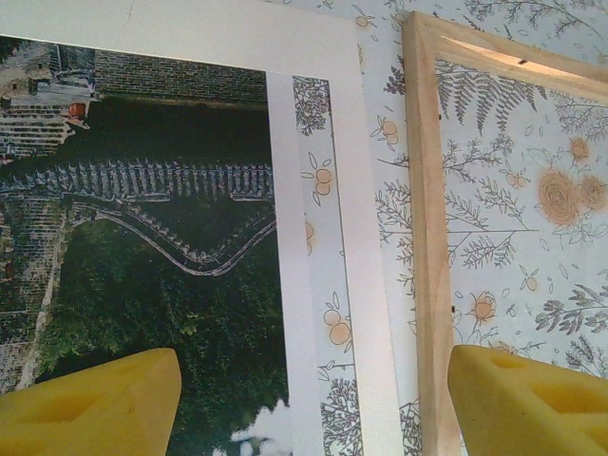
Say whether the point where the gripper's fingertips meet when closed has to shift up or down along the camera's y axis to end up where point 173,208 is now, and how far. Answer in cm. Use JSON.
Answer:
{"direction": "up", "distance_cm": 4.5}

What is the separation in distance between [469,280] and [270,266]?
135 millimetres

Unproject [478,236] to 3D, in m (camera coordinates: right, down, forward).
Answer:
(0.117, 0.005, 0.252)

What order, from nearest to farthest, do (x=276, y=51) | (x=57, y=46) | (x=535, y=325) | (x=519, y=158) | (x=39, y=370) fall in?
(x=39, y=370) < (x=57, y=46) < (x=276, y=51) < (x=535, y=325) < (x=519, y=158)

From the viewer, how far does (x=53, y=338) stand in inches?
6.35

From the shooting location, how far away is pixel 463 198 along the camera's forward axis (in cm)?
25.5

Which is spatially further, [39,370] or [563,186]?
[563,186]

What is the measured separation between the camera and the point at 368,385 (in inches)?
8.10

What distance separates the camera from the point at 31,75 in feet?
0.586

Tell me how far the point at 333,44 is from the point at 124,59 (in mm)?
129

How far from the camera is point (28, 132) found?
0.173 m

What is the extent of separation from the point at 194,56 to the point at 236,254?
0.115 m

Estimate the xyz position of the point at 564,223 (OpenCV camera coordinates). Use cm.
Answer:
(19.9, -0.4, 28.3)

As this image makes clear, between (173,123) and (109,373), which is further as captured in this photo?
(173,123)

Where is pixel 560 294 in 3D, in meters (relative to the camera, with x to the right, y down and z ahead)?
(0.185, 0.048, 0.267)

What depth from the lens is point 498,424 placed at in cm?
7.1

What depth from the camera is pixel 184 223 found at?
0.619ft

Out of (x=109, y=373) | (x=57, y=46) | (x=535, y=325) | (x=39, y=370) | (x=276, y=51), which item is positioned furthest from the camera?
(x=535, y=325)

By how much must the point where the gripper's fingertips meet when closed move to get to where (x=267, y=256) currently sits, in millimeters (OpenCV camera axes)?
(-23, -20, 106)

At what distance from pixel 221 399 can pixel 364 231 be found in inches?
4.73

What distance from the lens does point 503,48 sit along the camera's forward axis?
283mm

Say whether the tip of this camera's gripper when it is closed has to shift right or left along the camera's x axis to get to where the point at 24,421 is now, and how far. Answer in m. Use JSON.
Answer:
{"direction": "left", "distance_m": 0.049}

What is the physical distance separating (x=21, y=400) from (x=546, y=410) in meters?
0.091

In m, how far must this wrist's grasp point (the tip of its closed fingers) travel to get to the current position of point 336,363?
0.117

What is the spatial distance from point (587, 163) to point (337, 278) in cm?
24.9

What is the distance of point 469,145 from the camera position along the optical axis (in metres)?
0.266
